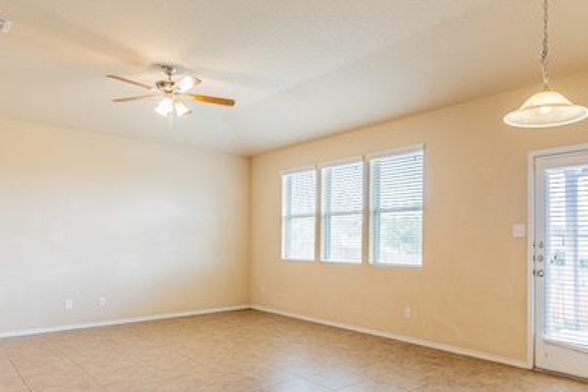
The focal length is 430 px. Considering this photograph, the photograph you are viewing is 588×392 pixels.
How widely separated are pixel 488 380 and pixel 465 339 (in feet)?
2.87

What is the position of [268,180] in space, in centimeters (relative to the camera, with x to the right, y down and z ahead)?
(-39, -25, 776)

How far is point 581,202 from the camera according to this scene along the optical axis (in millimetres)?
3576

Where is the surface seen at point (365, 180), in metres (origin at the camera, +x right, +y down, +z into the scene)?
(1.02, -0.21, 5.86)

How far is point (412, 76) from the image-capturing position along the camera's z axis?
4.41 meters

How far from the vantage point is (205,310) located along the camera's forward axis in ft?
24.5

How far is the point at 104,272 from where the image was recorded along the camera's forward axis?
664cm

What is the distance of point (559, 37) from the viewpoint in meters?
3.29

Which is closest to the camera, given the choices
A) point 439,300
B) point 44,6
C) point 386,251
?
point 44,6

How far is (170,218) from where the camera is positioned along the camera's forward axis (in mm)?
7278

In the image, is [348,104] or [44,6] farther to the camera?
[348,104]

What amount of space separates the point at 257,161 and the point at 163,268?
2461 mm

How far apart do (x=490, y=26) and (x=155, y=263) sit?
578cm

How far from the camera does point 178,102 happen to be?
186 inches

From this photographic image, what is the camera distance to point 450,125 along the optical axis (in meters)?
4.79

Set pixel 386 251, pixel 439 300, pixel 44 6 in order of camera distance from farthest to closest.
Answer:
pixel 386 251, pixel 439 300, pixel 44 6

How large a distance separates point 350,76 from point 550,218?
100 inches

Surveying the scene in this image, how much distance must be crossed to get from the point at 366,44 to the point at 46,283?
5.23m

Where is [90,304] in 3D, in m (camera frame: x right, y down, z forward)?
(-2.84, 1.59, 6.50)

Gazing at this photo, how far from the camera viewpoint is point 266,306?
7526mm

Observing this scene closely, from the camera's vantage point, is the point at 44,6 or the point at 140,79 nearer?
the point at 44,6

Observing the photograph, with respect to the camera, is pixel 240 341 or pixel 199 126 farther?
pixel 199 126

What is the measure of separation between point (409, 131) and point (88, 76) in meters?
3.61
